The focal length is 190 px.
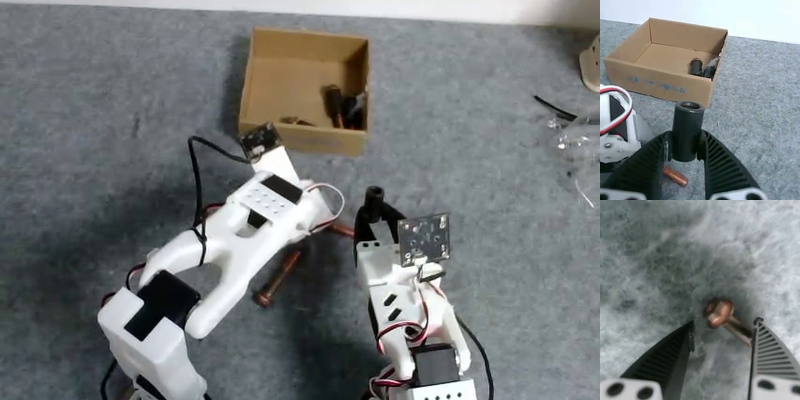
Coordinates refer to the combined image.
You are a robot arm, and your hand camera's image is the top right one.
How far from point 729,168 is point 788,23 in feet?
1.296

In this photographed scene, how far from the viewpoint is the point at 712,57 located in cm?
35.9

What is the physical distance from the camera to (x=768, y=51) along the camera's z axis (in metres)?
0.387

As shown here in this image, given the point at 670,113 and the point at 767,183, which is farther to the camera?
the point at 670,113

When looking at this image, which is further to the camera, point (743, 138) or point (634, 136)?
point (743, 138)

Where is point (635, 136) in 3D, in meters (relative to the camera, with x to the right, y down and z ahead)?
(-0.049, 0.028, 0.142)

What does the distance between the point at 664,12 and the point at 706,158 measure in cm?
40.6

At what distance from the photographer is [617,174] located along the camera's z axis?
8.1 centimetres

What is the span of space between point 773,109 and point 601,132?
0.748ft

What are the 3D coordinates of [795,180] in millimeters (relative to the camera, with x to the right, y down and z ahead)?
(99, 84, 199)

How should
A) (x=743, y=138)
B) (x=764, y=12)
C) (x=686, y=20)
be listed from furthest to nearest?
(x=686, y=20)
(x=764, y=12)
(x=743, y=138)

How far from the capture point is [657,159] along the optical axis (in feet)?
0.317

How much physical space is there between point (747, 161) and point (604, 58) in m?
0.221

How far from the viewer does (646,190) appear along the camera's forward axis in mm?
76

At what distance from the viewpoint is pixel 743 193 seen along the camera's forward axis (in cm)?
7.4

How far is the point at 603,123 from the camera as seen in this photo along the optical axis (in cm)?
11.5

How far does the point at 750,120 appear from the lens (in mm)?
254
